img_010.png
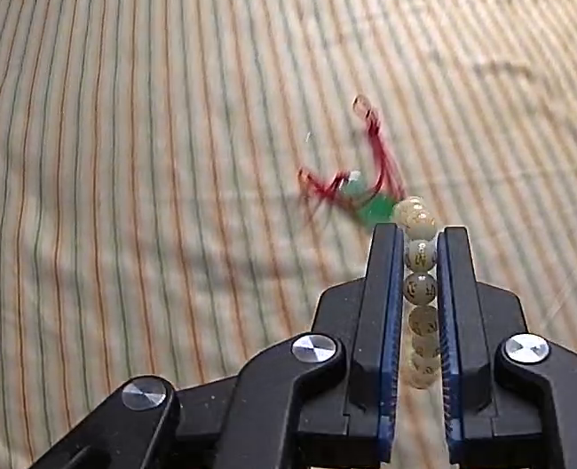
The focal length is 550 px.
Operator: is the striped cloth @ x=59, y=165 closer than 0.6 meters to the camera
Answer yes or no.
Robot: Yes
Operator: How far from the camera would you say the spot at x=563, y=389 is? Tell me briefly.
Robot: Maybe 0.065 meters.
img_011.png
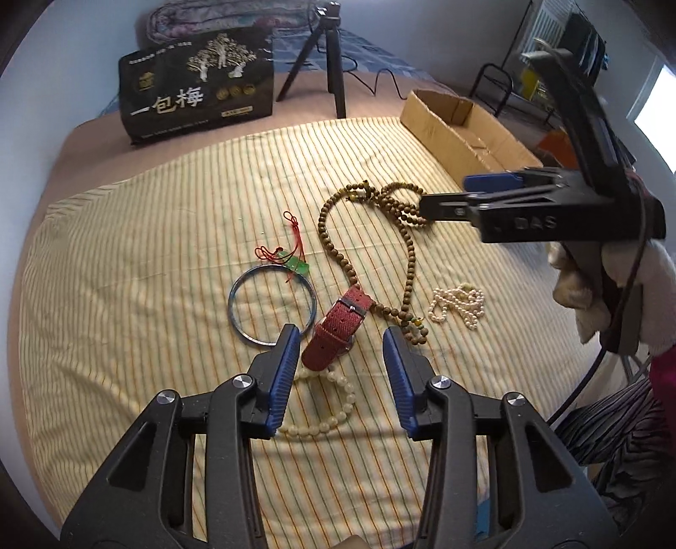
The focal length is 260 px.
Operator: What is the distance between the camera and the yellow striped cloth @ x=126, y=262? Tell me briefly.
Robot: Roughly 0.192 meters.
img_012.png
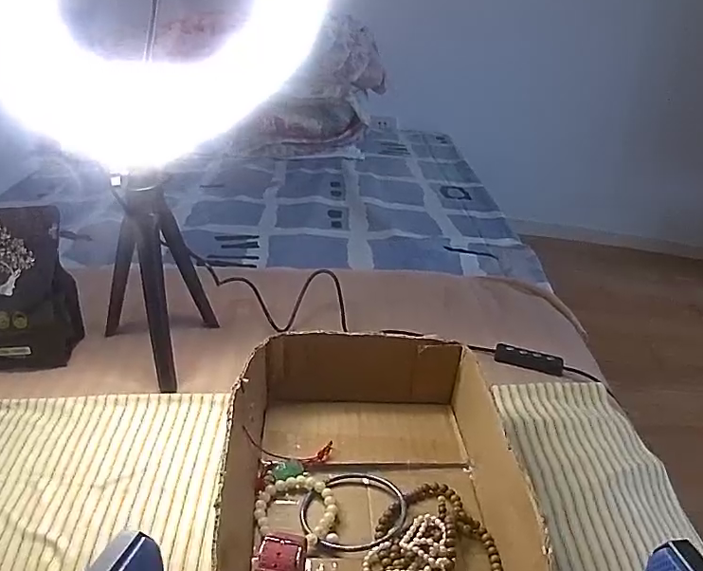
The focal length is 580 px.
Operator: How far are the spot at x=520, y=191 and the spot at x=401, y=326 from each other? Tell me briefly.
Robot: About 1.363 meters apart.
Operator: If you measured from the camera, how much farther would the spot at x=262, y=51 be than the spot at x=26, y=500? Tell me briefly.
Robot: Approximately 0.072 meters.
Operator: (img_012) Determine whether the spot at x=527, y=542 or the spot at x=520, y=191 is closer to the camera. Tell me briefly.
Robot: Going with the spot at x=527, y=542.
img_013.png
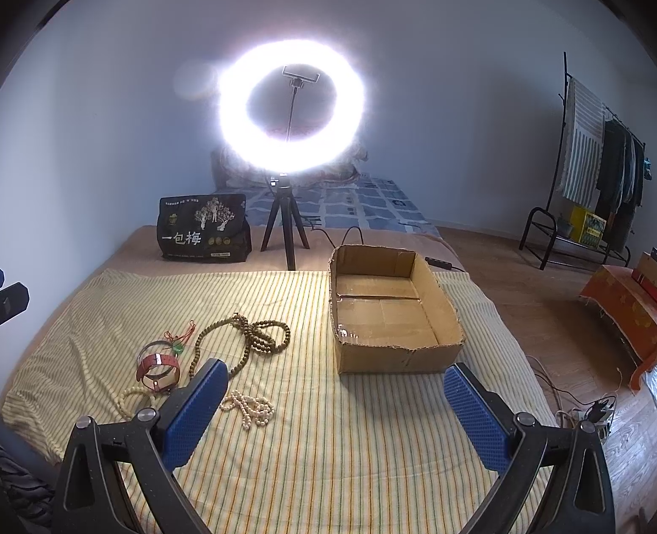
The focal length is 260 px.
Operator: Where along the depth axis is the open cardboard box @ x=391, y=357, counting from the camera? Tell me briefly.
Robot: Somewhere near 0.288 meters.
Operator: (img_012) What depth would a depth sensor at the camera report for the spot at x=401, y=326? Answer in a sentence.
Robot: Its depth is about 0.616 meters.
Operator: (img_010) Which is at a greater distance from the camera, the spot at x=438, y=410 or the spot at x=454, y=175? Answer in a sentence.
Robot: The spot at x=454, y=175 sits farther back.
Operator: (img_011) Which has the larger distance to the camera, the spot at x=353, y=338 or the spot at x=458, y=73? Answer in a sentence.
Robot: It would be the spot at x=458, y=73.
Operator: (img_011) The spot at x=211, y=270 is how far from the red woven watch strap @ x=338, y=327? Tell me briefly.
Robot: Close to 0.128 meters.
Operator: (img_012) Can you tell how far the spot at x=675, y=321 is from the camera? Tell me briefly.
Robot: Somewhere near 1.427 meters.
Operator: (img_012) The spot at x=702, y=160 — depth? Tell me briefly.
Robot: Maybe 1.749 meters.
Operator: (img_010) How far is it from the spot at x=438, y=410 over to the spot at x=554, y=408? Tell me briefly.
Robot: Around 0.149 meters, point to point.
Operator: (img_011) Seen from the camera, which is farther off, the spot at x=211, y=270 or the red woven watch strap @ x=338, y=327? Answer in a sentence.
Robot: The spot at x=211, y=270 is further away.
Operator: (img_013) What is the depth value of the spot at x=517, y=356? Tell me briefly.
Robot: About 0.344 meters.
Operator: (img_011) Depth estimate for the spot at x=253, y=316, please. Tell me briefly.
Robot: Roughly 0.196 meters from the viewpoint.
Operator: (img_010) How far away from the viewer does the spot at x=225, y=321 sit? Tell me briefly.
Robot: 0.217 meters, roughly.
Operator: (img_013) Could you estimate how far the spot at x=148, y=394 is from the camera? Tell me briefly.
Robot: 0.255 meters or so.
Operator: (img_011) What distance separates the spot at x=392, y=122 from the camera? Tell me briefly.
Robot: 0.381 meters or so.
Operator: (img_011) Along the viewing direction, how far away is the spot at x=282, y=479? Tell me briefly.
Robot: Somewhere near 0.138 meters.
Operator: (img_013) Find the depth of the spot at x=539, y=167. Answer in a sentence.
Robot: I'd say 1.524 meters.
